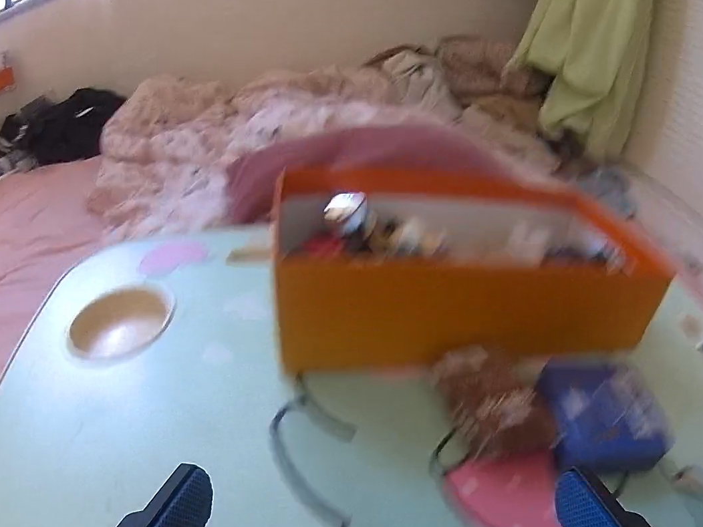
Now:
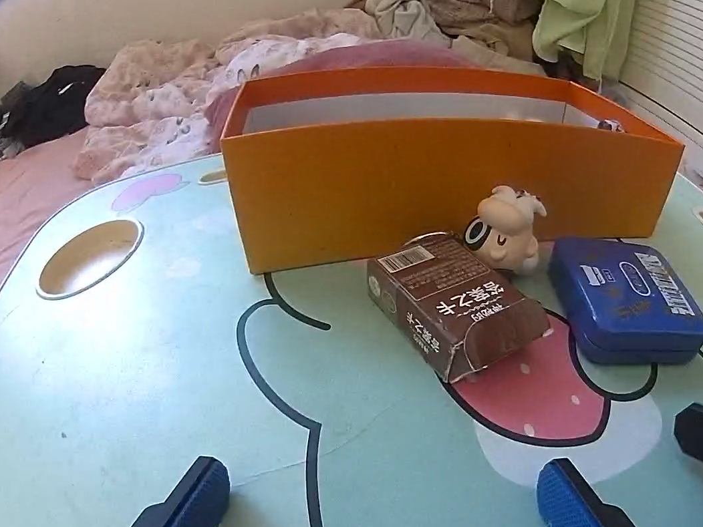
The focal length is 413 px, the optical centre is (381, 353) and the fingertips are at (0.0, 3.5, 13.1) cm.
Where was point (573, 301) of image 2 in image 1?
[558, 419]
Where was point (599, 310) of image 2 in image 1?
[578, 430]
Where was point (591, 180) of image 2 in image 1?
[584, 305]
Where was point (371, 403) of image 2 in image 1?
[388, 506]
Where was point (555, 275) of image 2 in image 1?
[546, 396]
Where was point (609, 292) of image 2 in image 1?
[588, 414]
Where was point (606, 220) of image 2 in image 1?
[596, 338]
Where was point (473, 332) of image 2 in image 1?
[477, 443]
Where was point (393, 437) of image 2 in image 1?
out of view
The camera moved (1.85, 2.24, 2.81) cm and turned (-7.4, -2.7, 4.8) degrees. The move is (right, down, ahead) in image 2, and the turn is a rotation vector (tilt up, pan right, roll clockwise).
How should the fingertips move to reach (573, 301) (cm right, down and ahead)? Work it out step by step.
Same point in image 1: (558, 419)
Lens distortion: too large to triangulate
Depth ≈ 15.8 cm
Right of the camera ≈ 8.0 cm
Down from the camera ≈ -2.2 cm
Offset = (right, down, depth) - fingertips = (8.0, -2.2, 15.8) - (0.0, 3.5, 13.1) = (8.0, -5.7, 2.7) cm
Would the fingertips close on that exact spot? no
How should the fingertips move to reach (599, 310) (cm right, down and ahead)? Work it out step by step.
Same point in image 1: (578, 430)
Lens distortion: too large to triangulate
Depth ≈ 14.3 cm
Right of the camera ≈ 8.4 cm
Down from the camera ≈ -1.7 cm
Offset = (right, down, depth) - fingertips = (8.4, -1.7, 14.3) - (0.0, 3.5, 13.1) = (8.4, -5.2, 1.2) cm
Would the fingertips close on that exact spot? no
